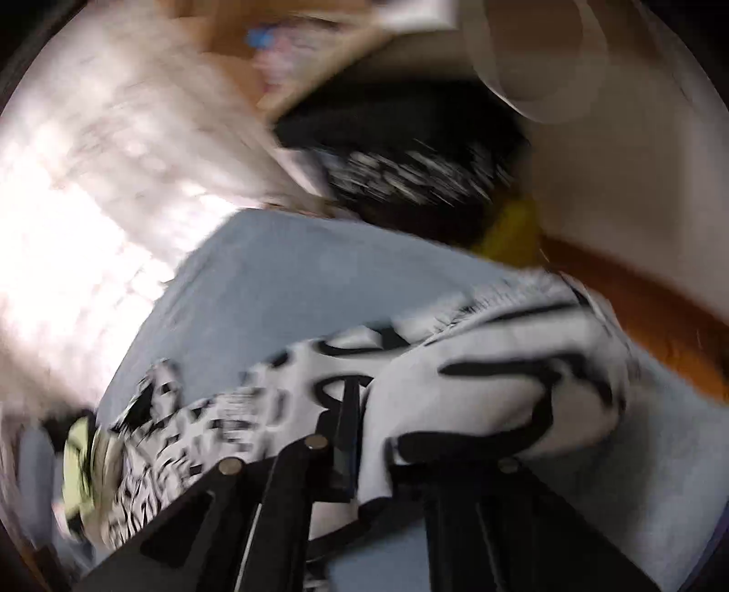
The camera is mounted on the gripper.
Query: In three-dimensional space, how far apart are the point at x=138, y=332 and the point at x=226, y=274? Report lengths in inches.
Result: roughly 33.9 in
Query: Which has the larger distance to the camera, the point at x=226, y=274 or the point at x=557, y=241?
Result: the point at x=557, y=241
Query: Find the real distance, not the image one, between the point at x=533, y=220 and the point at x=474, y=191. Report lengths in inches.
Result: roughly 13.5 in
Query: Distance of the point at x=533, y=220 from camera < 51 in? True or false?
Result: true
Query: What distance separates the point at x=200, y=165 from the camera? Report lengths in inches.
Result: roughly 37.5 in
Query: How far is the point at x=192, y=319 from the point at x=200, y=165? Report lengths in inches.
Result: roughly 31.2 in
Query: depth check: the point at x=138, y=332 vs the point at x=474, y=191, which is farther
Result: the point at x=138, y=332
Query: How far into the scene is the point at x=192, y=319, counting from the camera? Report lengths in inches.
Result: roughly 24.0 in
